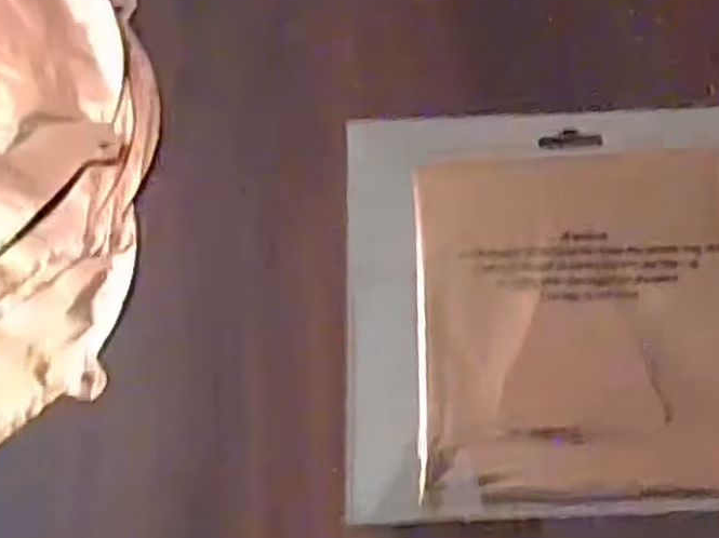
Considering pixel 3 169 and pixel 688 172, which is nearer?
pixel 688 172

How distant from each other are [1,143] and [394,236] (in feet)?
0.578

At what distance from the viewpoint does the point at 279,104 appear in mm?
369

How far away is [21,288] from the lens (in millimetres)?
349

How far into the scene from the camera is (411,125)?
0.349m

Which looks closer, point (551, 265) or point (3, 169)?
point (551, 265)

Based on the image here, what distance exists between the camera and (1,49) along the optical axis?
1.243 feet

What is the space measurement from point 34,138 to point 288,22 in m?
0.122

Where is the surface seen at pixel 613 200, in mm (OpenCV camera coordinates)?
(107, -29, 331)

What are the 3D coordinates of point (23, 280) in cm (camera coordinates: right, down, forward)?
(-13.5, 0.3, 35.0)

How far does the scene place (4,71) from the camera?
1.233 feet

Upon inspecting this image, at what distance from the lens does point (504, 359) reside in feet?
1.037

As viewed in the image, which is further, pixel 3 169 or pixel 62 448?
pixel 3 169

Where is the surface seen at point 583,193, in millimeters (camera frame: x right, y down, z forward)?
(95, -32, 335)

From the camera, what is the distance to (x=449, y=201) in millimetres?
337

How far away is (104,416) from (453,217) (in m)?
0.158

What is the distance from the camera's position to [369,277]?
0.332 metres

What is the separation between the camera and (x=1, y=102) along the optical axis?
14.66 inches

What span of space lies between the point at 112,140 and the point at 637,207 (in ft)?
0.744

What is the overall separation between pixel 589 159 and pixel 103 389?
0.219 meters

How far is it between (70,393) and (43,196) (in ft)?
0.281
